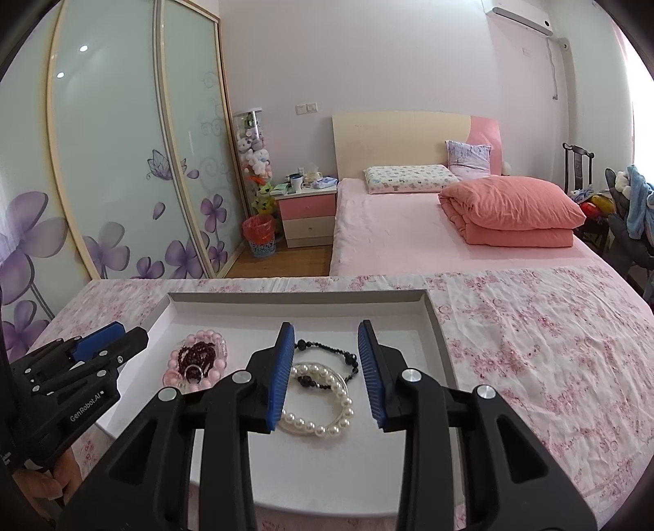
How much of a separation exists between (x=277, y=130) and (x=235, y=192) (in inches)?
25.61

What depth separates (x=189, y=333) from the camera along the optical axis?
0.273m

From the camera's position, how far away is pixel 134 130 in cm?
88.0

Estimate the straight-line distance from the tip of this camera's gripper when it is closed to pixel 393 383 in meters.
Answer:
0.057

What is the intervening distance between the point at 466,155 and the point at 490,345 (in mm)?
1973

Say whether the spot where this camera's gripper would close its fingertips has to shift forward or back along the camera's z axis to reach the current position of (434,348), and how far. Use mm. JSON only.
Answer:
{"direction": "forward", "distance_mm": 75}

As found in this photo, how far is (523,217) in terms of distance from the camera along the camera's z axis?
0.805m

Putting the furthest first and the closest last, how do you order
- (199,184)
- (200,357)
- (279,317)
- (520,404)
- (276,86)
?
(276,86) → (199,184) → (279,317) → (200,357) → (520,404)

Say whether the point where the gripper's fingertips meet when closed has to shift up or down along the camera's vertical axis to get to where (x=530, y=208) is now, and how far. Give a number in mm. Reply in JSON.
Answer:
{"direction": "up", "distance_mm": 277}

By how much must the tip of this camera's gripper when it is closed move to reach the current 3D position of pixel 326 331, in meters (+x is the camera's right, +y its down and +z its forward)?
(-0.001, 0.033, 0.129)

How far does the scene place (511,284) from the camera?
281mm

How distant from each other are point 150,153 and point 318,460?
1.513 metres

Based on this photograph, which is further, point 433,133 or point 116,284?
point 433,133

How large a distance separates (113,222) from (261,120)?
1487mm

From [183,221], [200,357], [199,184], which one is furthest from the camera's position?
[199,184]

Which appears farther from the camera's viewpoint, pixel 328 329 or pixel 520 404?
pixel 328 329

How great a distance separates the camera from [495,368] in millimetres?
184

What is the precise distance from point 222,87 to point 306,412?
237.2 cm

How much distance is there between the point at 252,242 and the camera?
1.933 metres

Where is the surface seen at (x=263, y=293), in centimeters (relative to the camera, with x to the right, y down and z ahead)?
(-7.0, 3.2, 27.7)

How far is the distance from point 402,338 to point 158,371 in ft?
0.885

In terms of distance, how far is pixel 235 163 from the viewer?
79.14 inches

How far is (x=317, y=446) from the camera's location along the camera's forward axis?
0.154m

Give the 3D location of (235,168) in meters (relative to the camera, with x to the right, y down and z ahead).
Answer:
(-0.802, -0.854, 2.021)

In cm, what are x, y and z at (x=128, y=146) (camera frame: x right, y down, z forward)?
(-98.9, -59.7, 86.7)

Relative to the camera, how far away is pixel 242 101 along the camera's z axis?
176.4cm

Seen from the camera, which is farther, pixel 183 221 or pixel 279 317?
pixel 183 221
